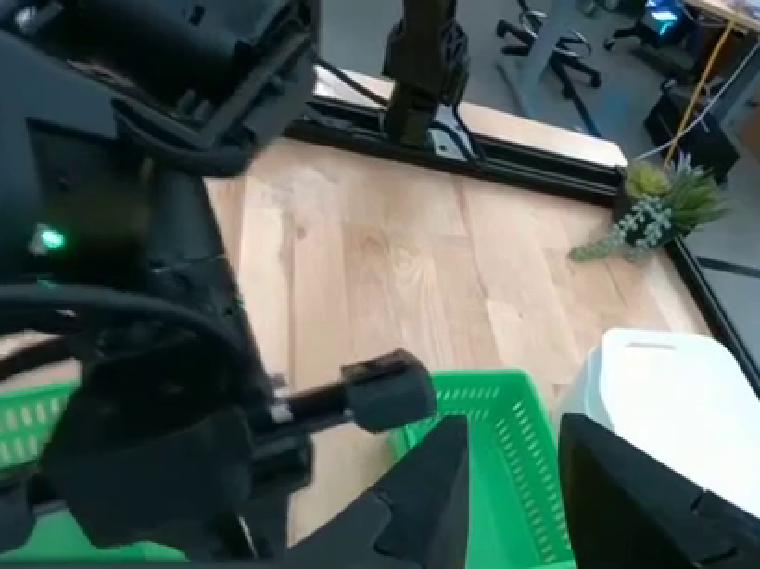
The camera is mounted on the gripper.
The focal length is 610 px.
### Would the gripper have to move left to line up with the green basket seen at [519, 551]?
No.

### Determine whether a 130 millimeters forward translation of the gripper moves the fingertips beyond the point level with the green basket seen at [519, 551].
No.

